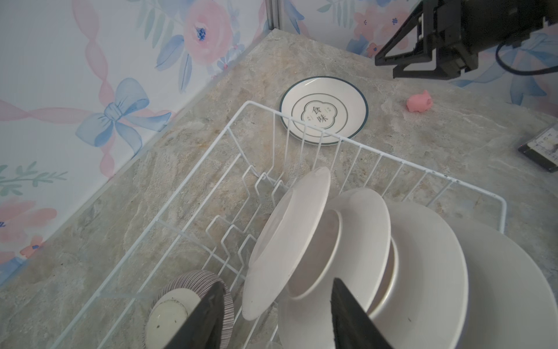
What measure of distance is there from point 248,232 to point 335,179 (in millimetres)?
177

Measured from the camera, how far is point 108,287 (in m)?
0.310

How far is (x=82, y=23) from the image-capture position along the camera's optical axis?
0.298 m

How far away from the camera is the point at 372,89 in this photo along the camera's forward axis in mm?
440

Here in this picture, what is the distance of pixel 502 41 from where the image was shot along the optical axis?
8.68 inches

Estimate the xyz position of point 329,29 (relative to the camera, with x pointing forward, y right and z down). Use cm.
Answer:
(54.8, 15.3, -39.3)

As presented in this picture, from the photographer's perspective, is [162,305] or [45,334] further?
[45,334]

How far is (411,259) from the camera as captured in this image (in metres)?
0.162

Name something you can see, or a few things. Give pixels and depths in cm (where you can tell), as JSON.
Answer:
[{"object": "small dark card", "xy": [540, 147]}, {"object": "striped bowl", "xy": [187, 299], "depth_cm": 22.7}]

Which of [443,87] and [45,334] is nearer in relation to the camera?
[45,334]

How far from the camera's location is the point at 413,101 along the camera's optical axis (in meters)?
0.391

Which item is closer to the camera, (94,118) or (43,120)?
(43,120)

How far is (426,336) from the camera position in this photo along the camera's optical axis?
0.130 meters

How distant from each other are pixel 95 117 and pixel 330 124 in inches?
17.62

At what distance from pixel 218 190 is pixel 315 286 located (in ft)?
0.816

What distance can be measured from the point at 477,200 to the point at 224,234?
0.417m

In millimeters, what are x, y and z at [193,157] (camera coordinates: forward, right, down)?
(406, -169, -42)

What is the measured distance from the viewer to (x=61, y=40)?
28.8 cm
